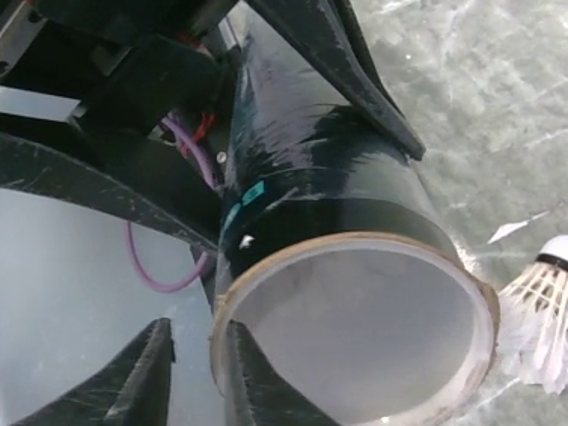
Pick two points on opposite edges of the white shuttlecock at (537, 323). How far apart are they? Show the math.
Physical span: about 8.6 cm
Endpoints: (526, 383), (553, 238)
Span in pixels = sqrt((553 - 526)^2 + (383 - 238)^2) = 147 px
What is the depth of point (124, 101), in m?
0.213
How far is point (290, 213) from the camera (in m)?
0.149
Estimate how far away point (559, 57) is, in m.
0.360
